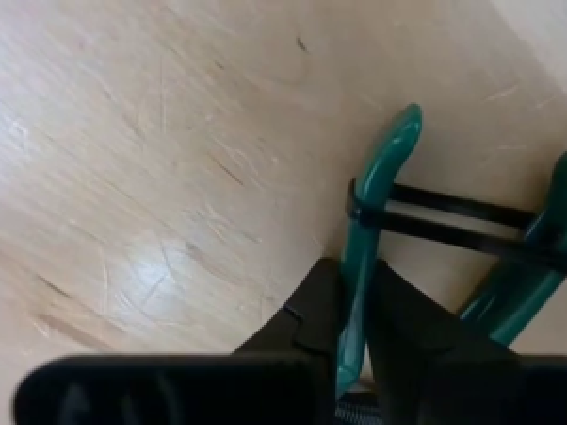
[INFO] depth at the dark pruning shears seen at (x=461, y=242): 9 cm.
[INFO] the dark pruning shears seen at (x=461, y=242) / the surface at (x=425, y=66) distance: 4 cm.
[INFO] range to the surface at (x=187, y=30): 9 cm.
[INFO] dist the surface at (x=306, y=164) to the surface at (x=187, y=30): 4 cm.
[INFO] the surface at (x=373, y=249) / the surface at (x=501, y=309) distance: 4 cm.
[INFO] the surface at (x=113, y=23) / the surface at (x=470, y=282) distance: 11 cm.
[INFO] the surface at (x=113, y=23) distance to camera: 9 cm.
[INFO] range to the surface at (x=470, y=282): 11 cm.
